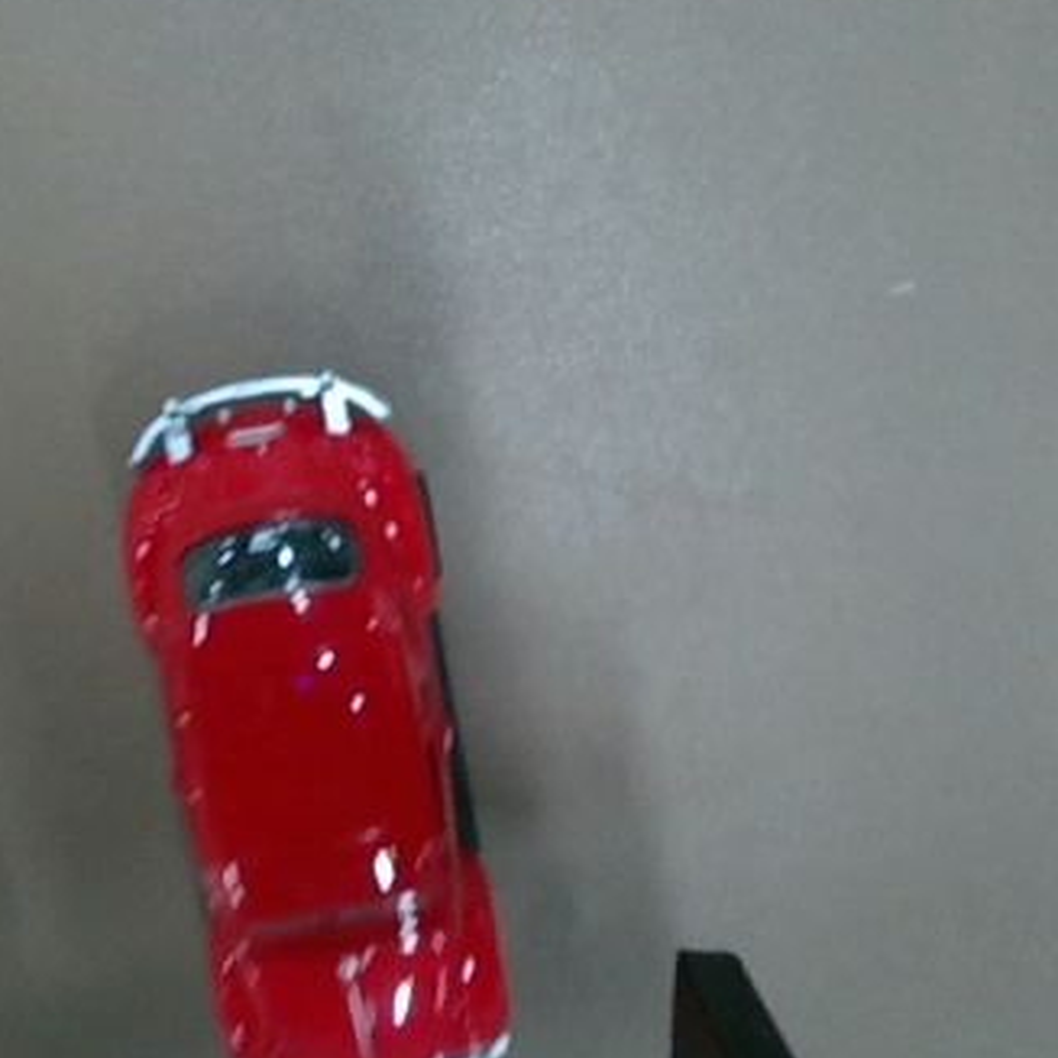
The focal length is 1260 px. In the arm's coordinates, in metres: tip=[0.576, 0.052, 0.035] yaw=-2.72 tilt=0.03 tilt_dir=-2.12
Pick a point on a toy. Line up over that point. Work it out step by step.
Toy: pixel (312, 781)
Where the gripper would land: (317, 976)
Gap right in the image ≈ 0.000 m
Gap up in the image ≈ 0.026 m
Image right, in the arm's axes = (cos(yaw), sin(yaw)) = (cos(-2.72), sin(-2.72)) = (-0.912, -0.409)
Image up, in the arm's axes = (-sin(yaw), cos(yaw)) = (0.409, -0.912)
Move = gap right * image right + gap up * image up = 0.000 * (-0.912, -0.409) + 0.026 * (0.409, -0.912) = (0.011, -0.024) m
Goal = tip + move = (0.576, 0.052) + (0.011, -0.024) = (0.587, 0.028) m
Length of the move = sqrt(0.011^2 + (-0.024)^2) = 0.026 m
Lined up already (within 0.02 m)? 0.026 >= 0.02, so no
